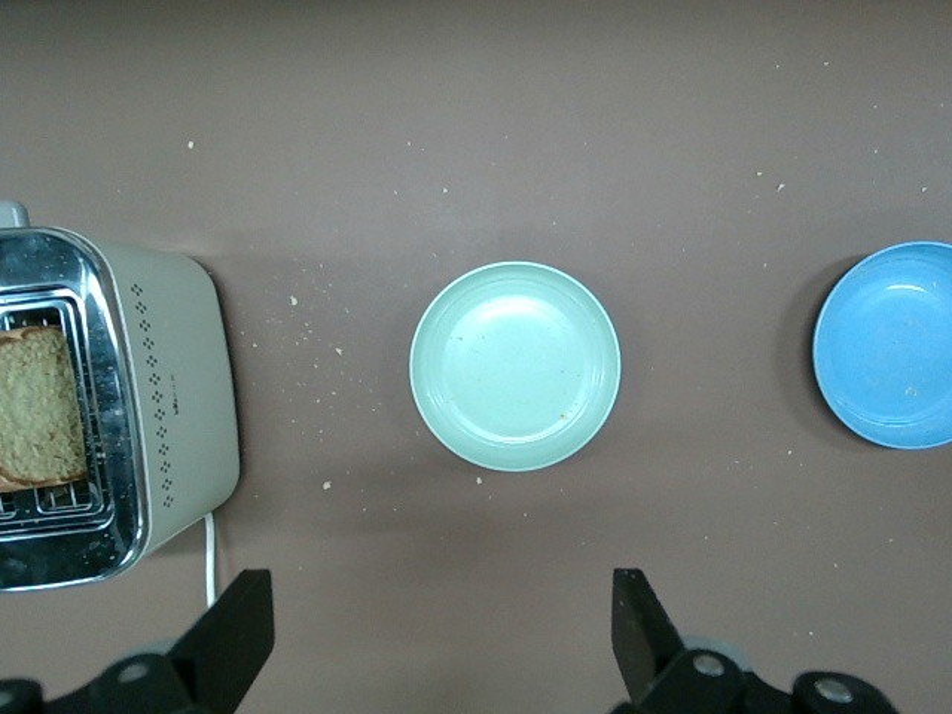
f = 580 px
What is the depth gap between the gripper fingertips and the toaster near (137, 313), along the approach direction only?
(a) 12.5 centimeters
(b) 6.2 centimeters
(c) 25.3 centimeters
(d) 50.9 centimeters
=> c
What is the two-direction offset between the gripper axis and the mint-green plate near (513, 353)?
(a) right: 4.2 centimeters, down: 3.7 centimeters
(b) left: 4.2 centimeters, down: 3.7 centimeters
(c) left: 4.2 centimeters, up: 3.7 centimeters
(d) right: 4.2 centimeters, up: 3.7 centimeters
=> d
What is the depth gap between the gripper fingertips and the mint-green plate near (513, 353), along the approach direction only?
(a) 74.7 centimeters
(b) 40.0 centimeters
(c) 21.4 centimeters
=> b
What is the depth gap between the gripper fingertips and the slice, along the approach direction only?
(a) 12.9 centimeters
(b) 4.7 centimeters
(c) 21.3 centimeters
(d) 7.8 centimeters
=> c
